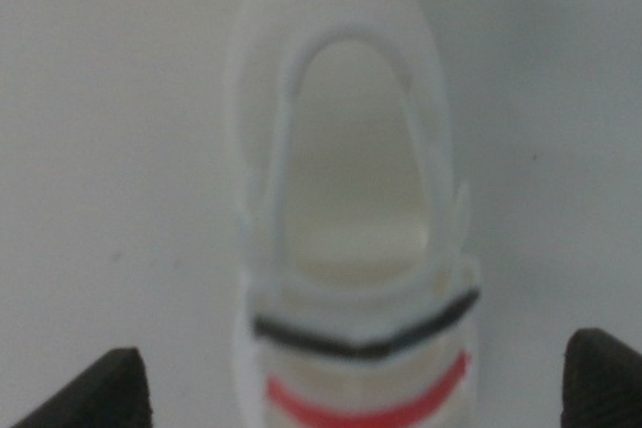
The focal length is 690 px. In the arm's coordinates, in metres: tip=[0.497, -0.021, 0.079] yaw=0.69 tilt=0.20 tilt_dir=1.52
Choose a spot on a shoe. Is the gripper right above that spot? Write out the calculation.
Shoe: pixel (355, 342)
Spot straight below the gripper: (327, 295)
Gap right in the image ~ 0.006 m
Gap up in the image ~ -0.013 m
Image right, in the arm's axes = (cos(yaw), sin(yaw)) = (cos(0.69), sin(0.69)) = (0.771, 0.637)
Image up, in the arm's axes = (-sin(yaw), cos(yaw)) = (-0.637, 0.771)
Move = gap right * image right + gap up * image up = 0.006 * (0.771, 0.637) + (-0.013) * (-0.637, 0.771) = (0.013, -0.006) m
Goal = tip + move = (0.497, -0.021) + (0.013, -0.006) = (0.510, -0.027) m
Length of the move = sqrt(0.013**2 + (-0.006)**2) = 0.014 m
Lined up (within 0.02 m)? 0.014 < 0.02, so yes
